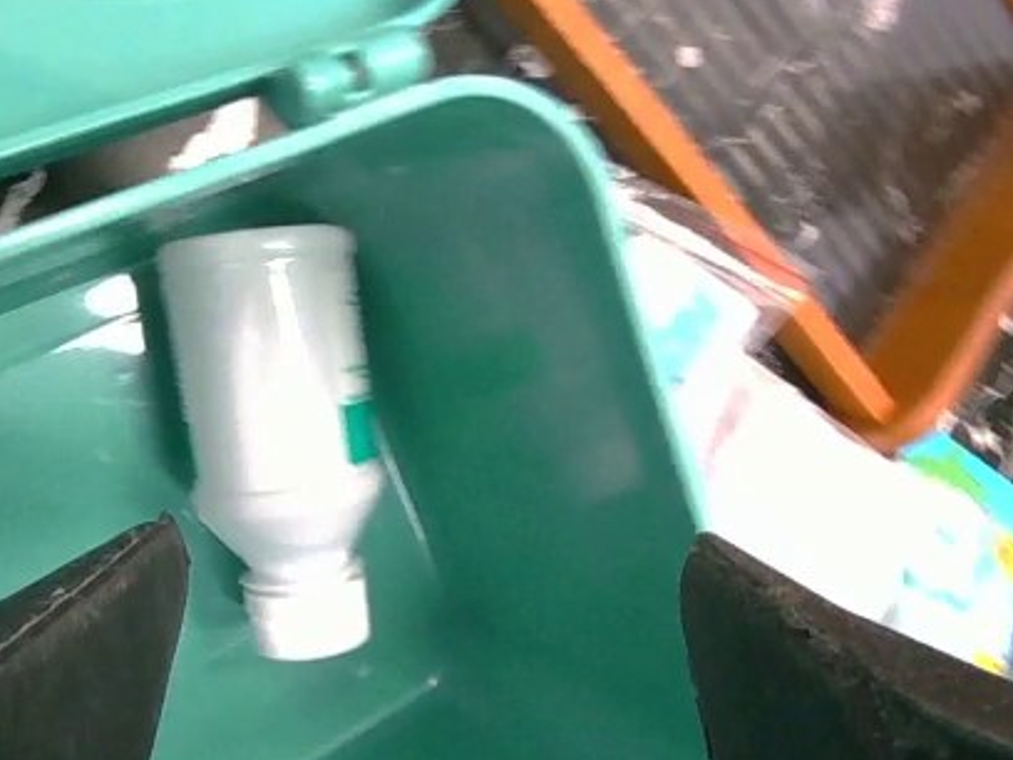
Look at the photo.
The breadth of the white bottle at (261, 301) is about 4.1 centimetres.
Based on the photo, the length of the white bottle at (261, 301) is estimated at 9.9 centimetres.
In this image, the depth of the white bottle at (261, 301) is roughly 20.9 centimetres.
